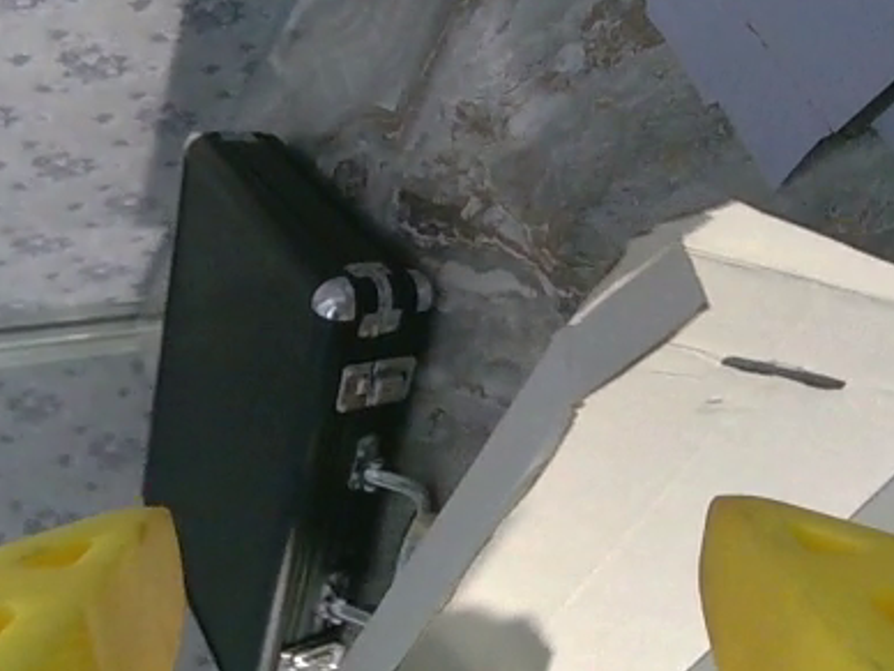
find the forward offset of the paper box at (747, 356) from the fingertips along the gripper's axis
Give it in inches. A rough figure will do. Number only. 4
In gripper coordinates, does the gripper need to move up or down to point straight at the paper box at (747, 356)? down
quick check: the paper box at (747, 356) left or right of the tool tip right
